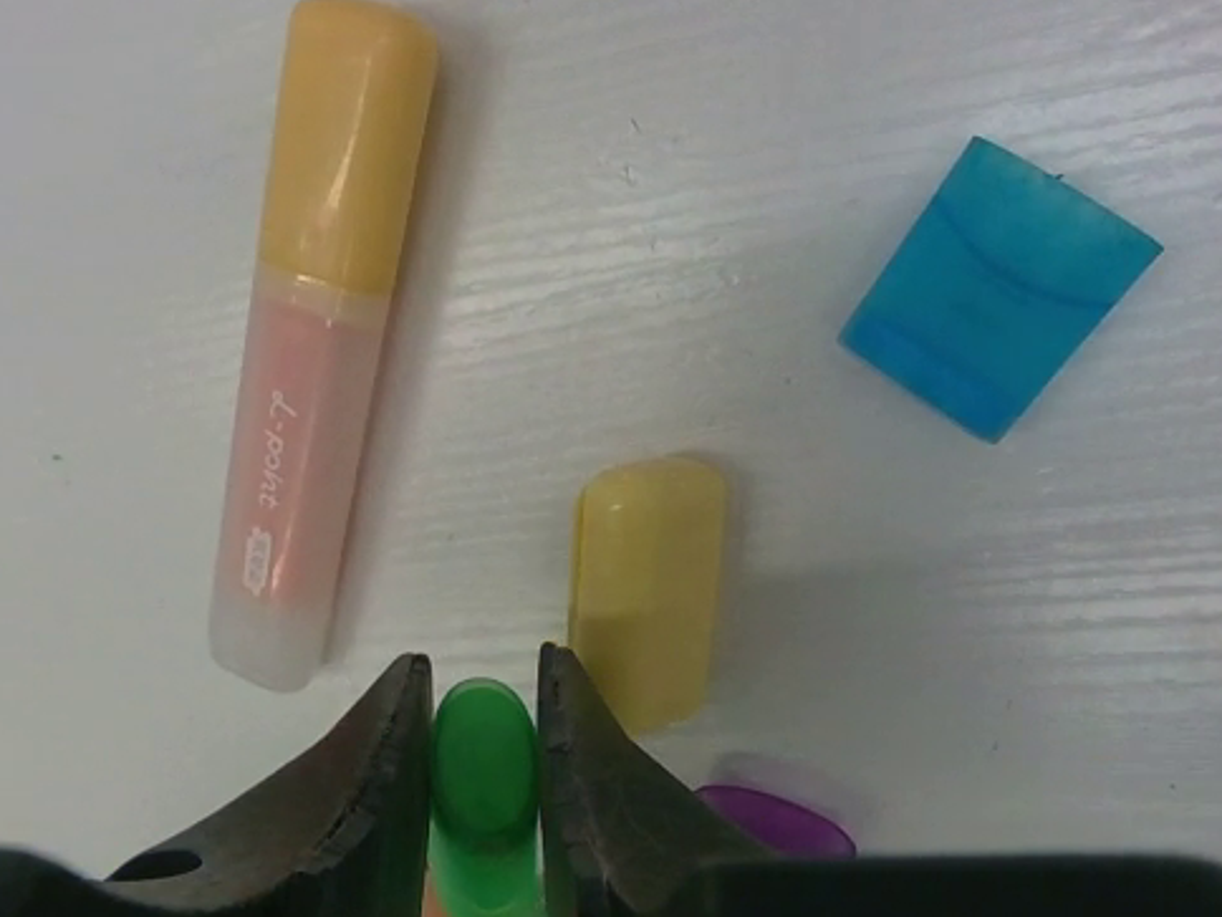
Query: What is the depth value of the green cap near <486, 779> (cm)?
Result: Around 13.0 cm.
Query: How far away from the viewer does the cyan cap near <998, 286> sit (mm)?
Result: The camera is 122 mm from the cyan cap near <998, 286>.
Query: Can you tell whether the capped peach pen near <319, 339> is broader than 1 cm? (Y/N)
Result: Y.
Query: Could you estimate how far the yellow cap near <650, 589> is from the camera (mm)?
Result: Maybe 144 mm.
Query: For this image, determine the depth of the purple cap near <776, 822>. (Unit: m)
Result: It's about 0.160 m away.
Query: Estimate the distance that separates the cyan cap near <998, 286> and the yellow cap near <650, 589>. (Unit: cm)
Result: Close to 6.0 cm.
